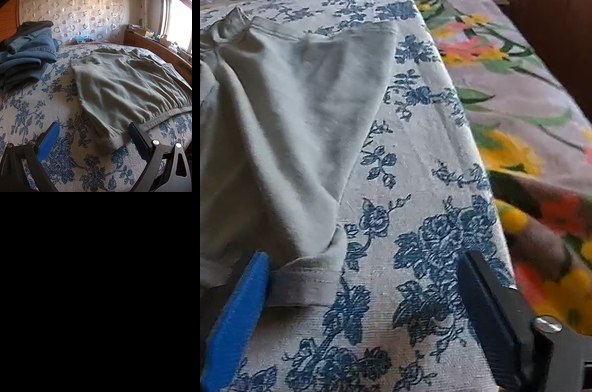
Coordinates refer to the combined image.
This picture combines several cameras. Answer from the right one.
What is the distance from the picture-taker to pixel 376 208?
174 millimetres

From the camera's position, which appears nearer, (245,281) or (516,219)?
(245,281)

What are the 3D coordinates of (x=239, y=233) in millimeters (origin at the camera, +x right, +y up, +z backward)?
(-77, -19, -158)

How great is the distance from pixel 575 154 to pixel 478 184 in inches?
21.51

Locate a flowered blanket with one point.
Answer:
(562, 150)

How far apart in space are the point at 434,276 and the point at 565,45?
1.638 meters

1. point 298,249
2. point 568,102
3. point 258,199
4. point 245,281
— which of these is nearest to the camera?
point 245,281

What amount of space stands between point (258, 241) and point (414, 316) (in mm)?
80

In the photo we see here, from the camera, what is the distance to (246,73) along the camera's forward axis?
24.2 centimetres

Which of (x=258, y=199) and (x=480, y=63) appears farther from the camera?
(x=480, y=63)

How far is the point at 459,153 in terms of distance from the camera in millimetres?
202

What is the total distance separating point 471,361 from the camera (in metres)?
0.125

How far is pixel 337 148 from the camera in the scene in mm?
200

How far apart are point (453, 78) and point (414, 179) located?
0.683m

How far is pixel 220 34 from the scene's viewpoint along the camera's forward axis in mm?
308

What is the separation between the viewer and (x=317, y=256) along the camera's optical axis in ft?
0.465

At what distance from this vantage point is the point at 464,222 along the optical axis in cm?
16.9

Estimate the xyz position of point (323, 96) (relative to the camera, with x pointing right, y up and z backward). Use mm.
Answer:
(-52, 72, -238)
